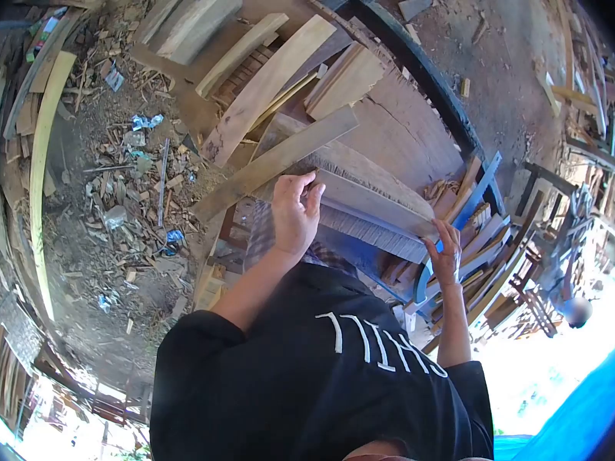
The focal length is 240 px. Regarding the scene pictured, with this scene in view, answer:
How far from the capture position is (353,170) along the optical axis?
40.5 centimetres

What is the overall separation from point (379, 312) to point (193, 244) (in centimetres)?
117.5

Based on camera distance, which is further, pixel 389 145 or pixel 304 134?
pixel 389 145

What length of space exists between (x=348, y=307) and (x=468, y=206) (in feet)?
1.537

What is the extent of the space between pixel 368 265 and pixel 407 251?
135 mm

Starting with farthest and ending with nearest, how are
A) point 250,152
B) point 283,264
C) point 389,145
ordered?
point 389,145
point 250,152
point 283,264

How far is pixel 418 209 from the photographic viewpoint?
0.475 metres

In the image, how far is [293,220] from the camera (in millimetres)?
339

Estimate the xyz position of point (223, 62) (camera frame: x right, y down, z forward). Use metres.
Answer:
(-0.141, -0.292, 0.315)

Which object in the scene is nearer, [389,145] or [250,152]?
[250,152]

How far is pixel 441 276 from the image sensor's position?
42.9 centimetres

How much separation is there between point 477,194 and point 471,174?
0.197 feet

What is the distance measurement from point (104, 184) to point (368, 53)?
1399mm

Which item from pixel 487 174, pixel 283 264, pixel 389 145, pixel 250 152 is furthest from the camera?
pixel 487 174

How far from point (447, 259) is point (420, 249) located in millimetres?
98

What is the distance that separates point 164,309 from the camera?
1533mm

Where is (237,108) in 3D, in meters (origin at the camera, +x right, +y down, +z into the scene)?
(-0.104, -0.185, 0.314)

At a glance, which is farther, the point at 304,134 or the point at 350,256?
the point at 350,256

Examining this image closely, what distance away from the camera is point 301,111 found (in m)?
0.407

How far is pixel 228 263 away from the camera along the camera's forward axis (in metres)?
0.803

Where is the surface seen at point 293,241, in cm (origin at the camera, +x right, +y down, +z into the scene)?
(-2.0, 1.5, 34.6)

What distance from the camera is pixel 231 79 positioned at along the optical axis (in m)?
0.339

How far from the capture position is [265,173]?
36.7cm
